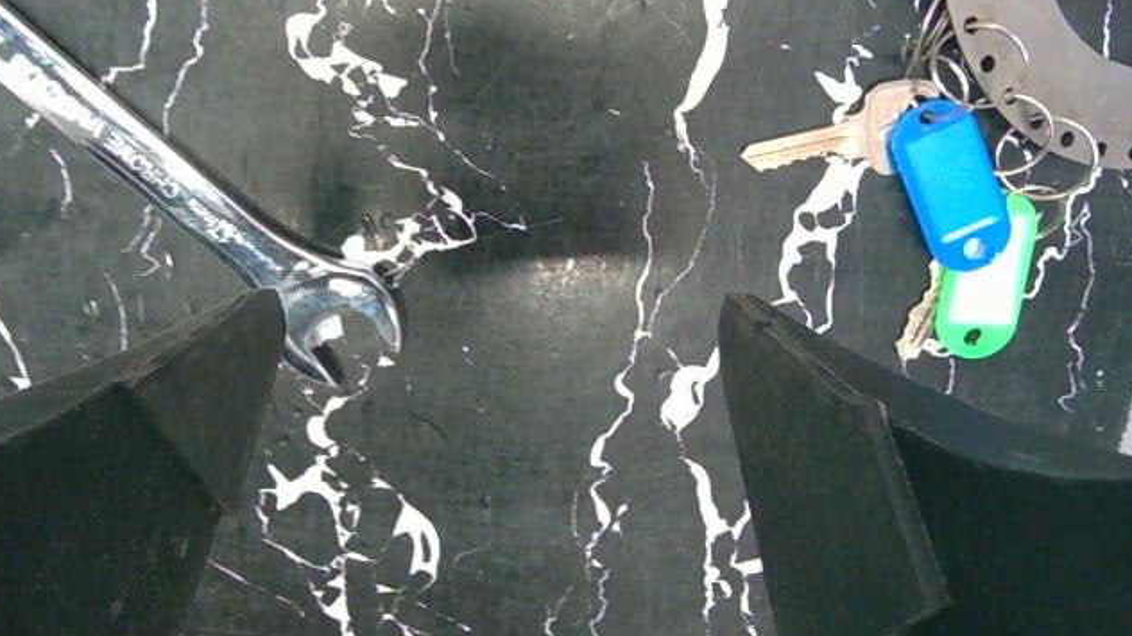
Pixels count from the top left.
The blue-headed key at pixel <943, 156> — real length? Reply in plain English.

Roughly 0.047 meters at its longest.

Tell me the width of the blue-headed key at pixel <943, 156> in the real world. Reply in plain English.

Something like 0.022 meters.

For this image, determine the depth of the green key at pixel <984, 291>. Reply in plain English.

It's roughly 0.213 meters from the lens.

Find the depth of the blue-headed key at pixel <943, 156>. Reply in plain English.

0.201 meters, roughly.

